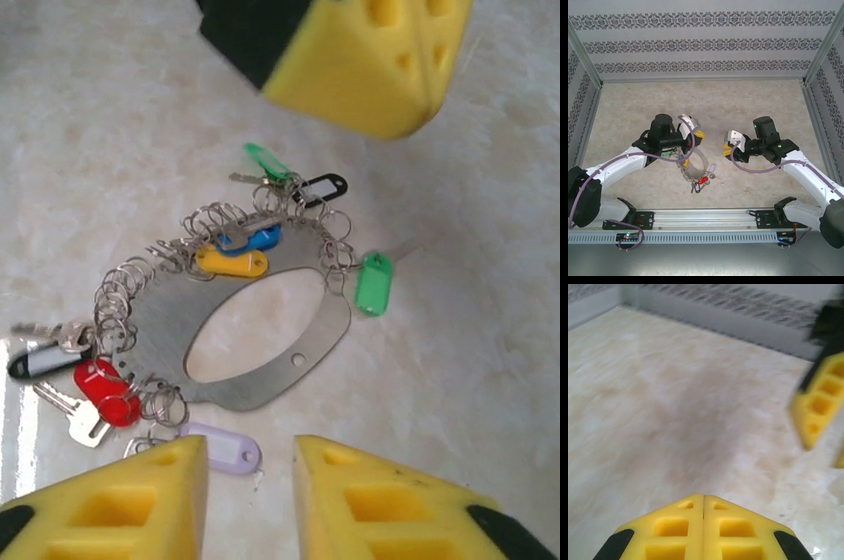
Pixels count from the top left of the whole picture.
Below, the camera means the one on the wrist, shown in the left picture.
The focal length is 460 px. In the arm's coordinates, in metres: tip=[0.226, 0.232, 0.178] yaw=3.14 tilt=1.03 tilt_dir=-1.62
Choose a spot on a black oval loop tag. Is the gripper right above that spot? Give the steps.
Black oval loop tag: pixel (321, 187)
Going straight down, the gripper lands at: (226, 533)
Error right in the picture ≈ 0.069 m
Error up in the picture ≈ 0.237 m
Picture right, in the arm's axes = (cos(yaw), sin(yaw)) = (cos(3.14), sin(3.14)) = (-1.000, 0.002)
Picture up, in the arm's axes = (-sin(yaw), cos(yaw)) = (-0.002, -1.000)
Move = error right × picture right + error up × picture up = 0.069 × (-1.000, 0.002) + 0.237 × (-0.002, -1.000) = (-0.069, -0.237) m
Target = tip + move = (0.226, 0.232) + (-0.069, -0.237) = (0.157, -0.005) m
Length of the move = √((-0.069)² + (-0.237)²) = 0.247 m
Lined up (within 0.02 m)? 0.247 ≥ 0.02, so no
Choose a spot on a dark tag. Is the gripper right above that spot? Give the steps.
Dark tag: pixel (44, 361)
Going straight down, the gripper lands at: (226, 533)
Error right in the picture ≈ -0.109 m
Error up in the picture ≈ 0.090 m
Picture right, in the arm's axes = (cos(yaw), sin(yaw)) = (cos(3.14), sin(3.14)) = (-1.000, 0.002)
Picture up, in the arm's axes = (-sin(yaw), cos(yaw)) = (-0.002, -1.000)
Move = error right × picture right + error up × picture up = -0.109 × (-1.000, 0.002) + 0.090 × (-0.002, -1.000) = (0.109, -0.090) m
Target = tip + move = (0.226, 0.232) + (0.109, -0.090) = (0.335, 0.142) m
Length of the move = √(0.109² + (-0.090)²) = 0.141 m
Lined up (within 0.02 m)? 0.141 ≥ 0.02, so no
